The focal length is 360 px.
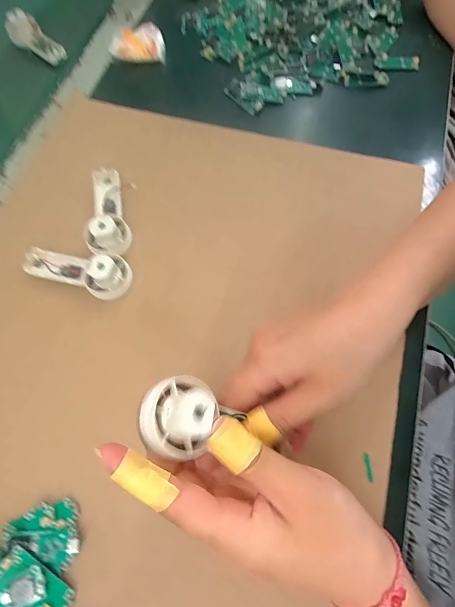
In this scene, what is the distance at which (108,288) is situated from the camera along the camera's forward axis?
0.304 metres

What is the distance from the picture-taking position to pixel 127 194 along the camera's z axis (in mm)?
348

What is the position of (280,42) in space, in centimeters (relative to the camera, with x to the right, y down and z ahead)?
(6.4, -31.6, 42.9)

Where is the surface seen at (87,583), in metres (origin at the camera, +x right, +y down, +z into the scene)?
(-0.092, 0.184, 0.234)

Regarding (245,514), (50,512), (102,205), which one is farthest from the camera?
(102,205)

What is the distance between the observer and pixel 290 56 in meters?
0.423

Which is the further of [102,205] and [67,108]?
[67,108]

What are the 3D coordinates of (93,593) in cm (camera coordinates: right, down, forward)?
(-8.8, 18.9, 23.2)

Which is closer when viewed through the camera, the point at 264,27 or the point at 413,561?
the point at 413,561

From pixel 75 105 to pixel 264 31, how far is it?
0.814 ft

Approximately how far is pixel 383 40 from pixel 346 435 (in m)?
0.471

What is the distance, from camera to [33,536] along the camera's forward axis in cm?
23.9

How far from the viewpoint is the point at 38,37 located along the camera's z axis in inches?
18.28

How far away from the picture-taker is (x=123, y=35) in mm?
429

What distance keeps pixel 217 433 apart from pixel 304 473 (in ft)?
0.154

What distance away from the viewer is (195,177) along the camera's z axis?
36.1cm

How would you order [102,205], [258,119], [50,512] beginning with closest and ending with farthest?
[50,512] → [102,205] → [258,119]

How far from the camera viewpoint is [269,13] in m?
0.439

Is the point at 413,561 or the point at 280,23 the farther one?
the point at 280,23

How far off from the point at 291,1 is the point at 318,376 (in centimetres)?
48.8

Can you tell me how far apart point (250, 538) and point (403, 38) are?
0.556 meters

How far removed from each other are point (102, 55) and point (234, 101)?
179mm

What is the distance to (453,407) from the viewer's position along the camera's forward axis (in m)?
0.307
